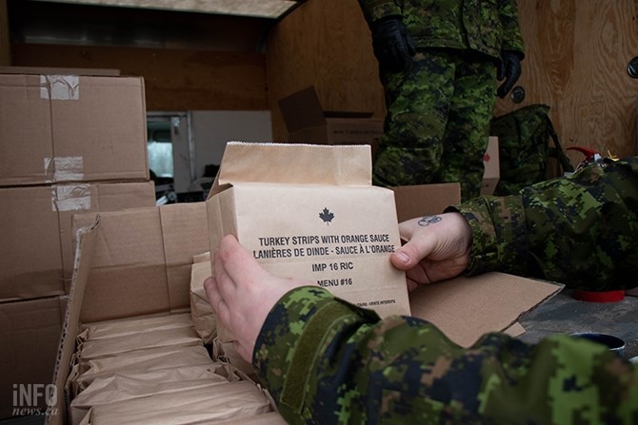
**Question:** Is the packing tape located at (60, 87) nearer the camera than the black glove located at (392, 45), or is it the reverse?
**Answer:** the packing tape

**Question:** How far does the open cardboard box located at (327, 122) lie from the point of view of this shot in meters?
**Answer:** around 3.34 m

**Question:** How far away from the viewer does the black bag located at (526, 148) sit in meters?
**Answer:** around 3.30 m

